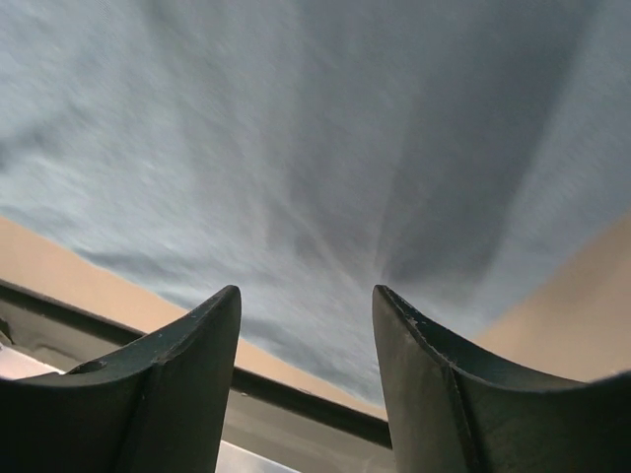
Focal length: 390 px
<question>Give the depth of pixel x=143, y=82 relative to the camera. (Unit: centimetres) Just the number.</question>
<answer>13.5</answer>
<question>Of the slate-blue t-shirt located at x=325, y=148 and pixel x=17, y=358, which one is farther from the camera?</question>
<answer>pixel x=17, y=358</answer>
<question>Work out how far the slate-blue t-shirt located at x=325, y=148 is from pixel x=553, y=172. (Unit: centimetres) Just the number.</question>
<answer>6.7</answer>
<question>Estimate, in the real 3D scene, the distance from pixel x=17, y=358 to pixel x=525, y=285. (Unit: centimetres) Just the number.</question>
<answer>55.4</answer>
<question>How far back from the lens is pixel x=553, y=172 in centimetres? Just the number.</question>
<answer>10.6</answer>
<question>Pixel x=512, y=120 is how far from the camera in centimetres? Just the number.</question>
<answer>10.1</answer>
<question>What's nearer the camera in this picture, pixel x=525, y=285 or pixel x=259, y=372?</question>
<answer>pixel x=525, y=285</answer>
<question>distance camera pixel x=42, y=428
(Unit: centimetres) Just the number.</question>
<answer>4.4</answer>
